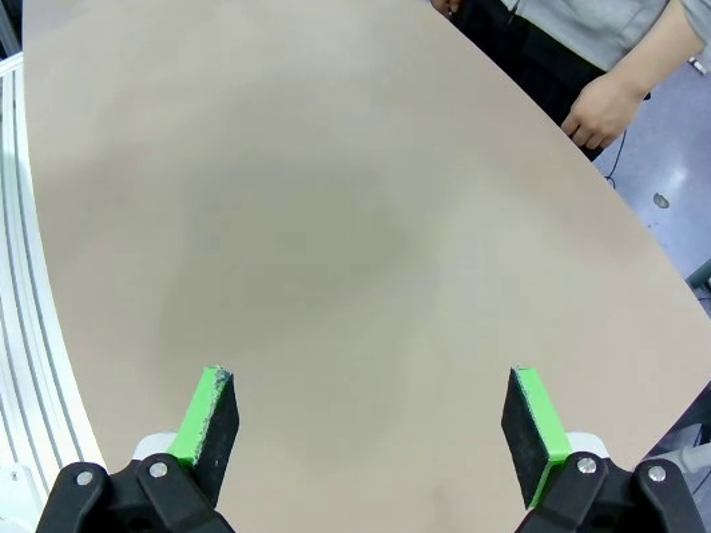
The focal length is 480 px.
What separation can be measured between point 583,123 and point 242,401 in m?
0.59

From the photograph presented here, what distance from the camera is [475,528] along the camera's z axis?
0.34 m

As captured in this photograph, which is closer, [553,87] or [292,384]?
[292,384]

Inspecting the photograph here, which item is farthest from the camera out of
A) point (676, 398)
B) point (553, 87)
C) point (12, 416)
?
point (553, 87)

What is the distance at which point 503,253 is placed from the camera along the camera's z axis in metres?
0.46

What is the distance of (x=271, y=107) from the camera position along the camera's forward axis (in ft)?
1.71

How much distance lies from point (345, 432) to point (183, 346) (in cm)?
15.1

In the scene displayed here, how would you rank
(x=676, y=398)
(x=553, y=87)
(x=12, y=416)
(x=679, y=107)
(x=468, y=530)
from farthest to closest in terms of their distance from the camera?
(x=679, y=107) > (x=553, y=87) > (x=12, y=416) > (x=676, y=398) > (x=468, y=530)

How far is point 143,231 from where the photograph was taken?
432 millimetres

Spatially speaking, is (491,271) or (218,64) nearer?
(491,271)

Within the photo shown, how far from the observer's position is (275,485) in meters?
0.34

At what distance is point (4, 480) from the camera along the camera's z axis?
0.41 m

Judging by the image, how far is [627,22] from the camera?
0.54 meters

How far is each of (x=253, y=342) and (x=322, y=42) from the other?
0.41m

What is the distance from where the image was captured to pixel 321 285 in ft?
1.39

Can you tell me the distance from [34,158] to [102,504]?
52.9 centimetres

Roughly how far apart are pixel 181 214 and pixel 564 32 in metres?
0.60

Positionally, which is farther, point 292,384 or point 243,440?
point 292,384

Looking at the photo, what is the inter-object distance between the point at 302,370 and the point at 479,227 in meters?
0.22

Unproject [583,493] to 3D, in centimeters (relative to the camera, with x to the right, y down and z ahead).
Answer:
(4.5, 4.5, 8.1)

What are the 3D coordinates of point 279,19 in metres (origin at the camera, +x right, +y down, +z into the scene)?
(-0.105, -0.346, 0.610)

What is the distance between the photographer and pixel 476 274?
44.3 cm

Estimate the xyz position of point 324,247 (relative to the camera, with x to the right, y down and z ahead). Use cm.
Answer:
(-2.9, -1.7, 44.1)
